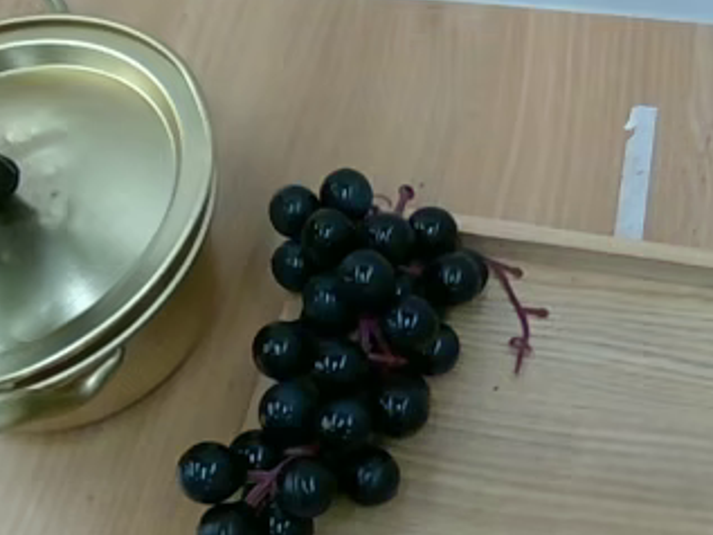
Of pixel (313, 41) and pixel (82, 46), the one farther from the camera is pixel (313, 41).
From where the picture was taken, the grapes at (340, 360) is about 300 mm away.
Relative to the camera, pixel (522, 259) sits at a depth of 361 mm.
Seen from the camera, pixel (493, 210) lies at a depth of 391 mm.
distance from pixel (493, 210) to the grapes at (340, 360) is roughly 127 mm
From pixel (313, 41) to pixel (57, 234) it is 194 mm.
